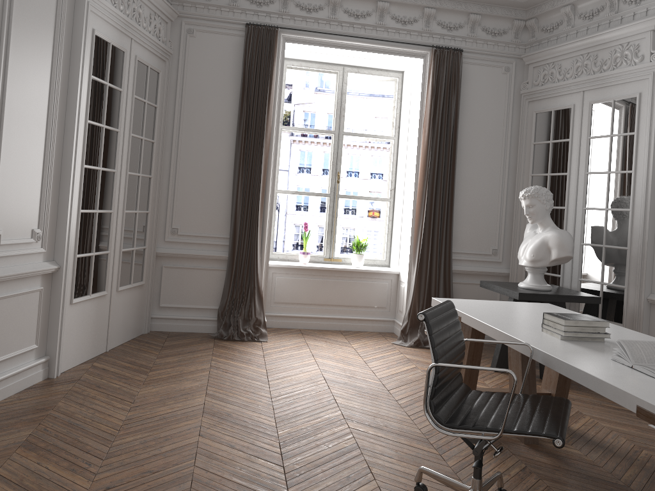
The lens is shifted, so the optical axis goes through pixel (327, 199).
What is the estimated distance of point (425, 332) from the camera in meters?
2.37

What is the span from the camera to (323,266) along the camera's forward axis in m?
6.17

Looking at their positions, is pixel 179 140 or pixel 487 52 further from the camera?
pixel 487 52

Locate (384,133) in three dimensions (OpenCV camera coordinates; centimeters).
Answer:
(95, -111, 953)

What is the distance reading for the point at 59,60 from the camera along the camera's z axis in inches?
152

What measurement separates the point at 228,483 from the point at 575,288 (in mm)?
3914

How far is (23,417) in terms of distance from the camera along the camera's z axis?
3232 mm

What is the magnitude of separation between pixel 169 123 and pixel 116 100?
3.48ft

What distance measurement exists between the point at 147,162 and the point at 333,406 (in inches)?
112

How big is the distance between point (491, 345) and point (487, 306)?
2.51 metres

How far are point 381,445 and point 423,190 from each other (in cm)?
317

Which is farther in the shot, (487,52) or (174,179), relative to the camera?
(487,52)

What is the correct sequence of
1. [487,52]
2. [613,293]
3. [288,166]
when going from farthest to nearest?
[288,166] → [487,52] → [613,293]

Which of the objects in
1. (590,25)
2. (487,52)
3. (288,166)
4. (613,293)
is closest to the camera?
(613,293)

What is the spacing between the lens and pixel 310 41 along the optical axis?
5.85m

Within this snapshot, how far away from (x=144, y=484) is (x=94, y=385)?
1.48m

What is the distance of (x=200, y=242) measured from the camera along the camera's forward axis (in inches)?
223

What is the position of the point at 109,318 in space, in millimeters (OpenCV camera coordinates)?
(-1821, 988, 4713)

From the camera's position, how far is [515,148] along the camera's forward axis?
20.4ft

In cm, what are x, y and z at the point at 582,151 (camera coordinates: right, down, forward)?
(242, -46, 538)

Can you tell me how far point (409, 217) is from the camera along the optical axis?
6.11m

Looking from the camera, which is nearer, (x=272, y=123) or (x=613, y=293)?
(x=613, y=293)

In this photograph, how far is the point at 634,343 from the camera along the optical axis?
2431mm
